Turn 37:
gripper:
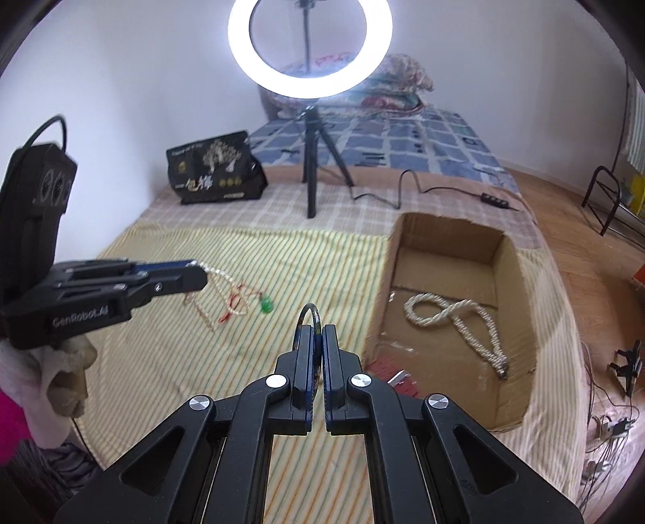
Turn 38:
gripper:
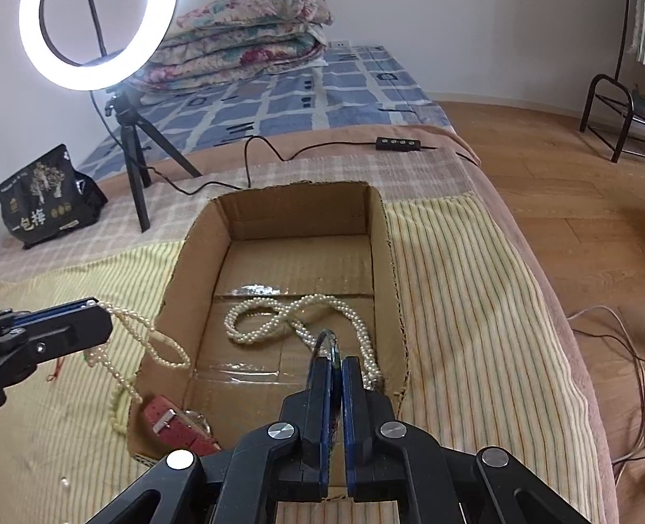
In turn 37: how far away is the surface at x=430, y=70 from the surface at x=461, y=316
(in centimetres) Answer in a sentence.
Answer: The estimated distance from the surface at x=430, y=70 to the surface at x=461, y=316 is 149.1 cm.
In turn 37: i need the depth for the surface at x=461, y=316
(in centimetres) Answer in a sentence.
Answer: The surface at x=461, y=316 is at a depth of 26.3 cm.
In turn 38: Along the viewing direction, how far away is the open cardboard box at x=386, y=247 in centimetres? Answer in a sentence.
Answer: In camera coordinates, the open cardboard box at x=386, y=247 has a depth of 24.8 cm.
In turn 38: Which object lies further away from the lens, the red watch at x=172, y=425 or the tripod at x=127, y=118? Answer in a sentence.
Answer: Of the red watch at x=172, y=425 and the tripod at x=127, y=118, the one farther from the camera is the tripod.
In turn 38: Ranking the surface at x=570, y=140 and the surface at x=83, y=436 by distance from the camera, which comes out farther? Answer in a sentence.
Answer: Of the surface at x=570, y=140 and the surface at x=83, y=436, the camera is farther from the surface at x=570, y=140.
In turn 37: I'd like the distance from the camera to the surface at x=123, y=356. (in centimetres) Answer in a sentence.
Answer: The depth of the surface at x=123, y=356 is 27.2 cm.
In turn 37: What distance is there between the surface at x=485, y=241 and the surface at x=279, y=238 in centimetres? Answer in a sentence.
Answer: distance from the surface at x=485, y=241 to the surface at x=279, y=238 is roughly 31.8 cm
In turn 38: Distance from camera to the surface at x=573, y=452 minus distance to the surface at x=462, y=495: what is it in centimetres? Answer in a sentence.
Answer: With the surface at x=462, y=495 set to zero depth, the surface at x=573, y=452 sits at 10.3 cm.
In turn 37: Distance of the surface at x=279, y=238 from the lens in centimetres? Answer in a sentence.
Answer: Relative to the camera, the surface at x=279, y=238 sits at a depth of 40.2 cm.
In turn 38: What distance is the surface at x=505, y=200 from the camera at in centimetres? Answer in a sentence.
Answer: The surface at x=505, y=200 lies at roughly 87.2 cm from the camera.
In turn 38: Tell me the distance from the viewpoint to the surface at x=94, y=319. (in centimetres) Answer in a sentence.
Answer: The camera is separated from the surface at x=94, y=319 by 11.9 cm.
